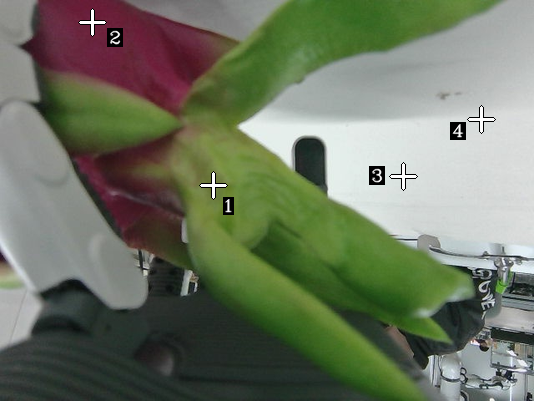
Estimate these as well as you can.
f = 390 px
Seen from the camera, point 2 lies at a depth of 105 millimeters.
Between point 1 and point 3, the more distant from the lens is point 3.
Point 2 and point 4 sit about 189 millimeters from each other.
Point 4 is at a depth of 204 millimeters.
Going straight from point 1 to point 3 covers 232 millimeters.
